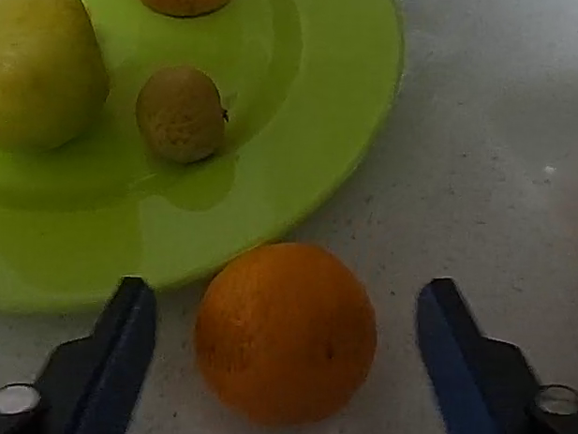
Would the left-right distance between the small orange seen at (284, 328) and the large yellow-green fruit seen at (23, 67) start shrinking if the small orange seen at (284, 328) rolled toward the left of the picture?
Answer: yes
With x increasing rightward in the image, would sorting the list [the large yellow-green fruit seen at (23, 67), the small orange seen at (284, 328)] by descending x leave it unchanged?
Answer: no
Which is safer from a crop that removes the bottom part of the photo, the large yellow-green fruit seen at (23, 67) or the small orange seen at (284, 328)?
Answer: the large yellow-green fruit
